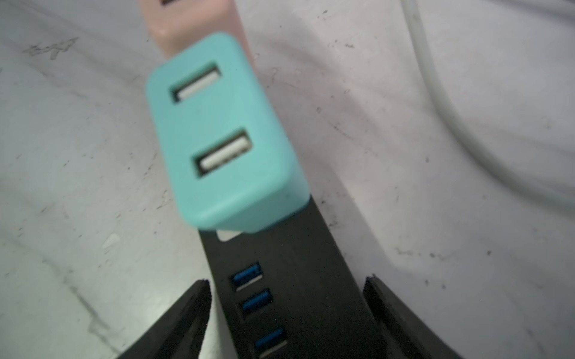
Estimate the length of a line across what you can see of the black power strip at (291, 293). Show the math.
Actual size ≈ 4.9 cm
Opposite edges: (224, 314), (352, 276)
Size in the image = √((352 - 224)² + (314 - 276)²) = 134 px
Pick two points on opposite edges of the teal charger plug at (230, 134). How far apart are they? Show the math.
Actual size ≈ 2.5 cm
Opposite edges: (166, 167), (274, 113)
Size in the image = √((274 - 166)² + (167 - 113)²) = 121 px
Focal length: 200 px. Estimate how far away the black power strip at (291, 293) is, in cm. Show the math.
Depth = focal length · actual size / size in the image = 200 · 4.9 / 134 = 7.3 cm
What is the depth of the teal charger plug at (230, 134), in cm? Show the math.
Depth = focal length · actual size / size in the image = 200 · 2.5 / 121 = 4.1 cm
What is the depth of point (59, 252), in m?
0.118
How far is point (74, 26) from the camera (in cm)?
17.2
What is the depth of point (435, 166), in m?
0.113
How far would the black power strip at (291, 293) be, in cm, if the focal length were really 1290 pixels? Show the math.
Depth = focal length · actual size / size in the image = 1290 · 4.9 / 134 = 47.2 cm
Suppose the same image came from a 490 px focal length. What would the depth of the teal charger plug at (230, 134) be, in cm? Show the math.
Depth = focal length · actual size / size in the image = 490 · 2.5 / 121 = 10.1 cm
